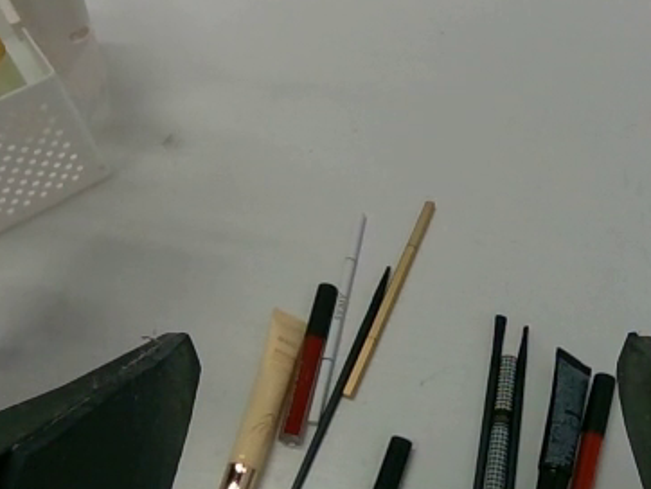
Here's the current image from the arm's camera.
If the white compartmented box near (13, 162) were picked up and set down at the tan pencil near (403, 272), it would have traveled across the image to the right.
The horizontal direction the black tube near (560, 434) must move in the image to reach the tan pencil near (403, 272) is left.
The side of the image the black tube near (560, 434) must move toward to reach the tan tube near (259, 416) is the left.
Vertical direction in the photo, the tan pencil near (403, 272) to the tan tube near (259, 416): down.
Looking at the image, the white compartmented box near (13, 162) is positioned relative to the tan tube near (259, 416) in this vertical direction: up.
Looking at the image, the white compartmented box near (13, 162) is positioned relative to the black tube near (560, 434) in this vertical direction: up.
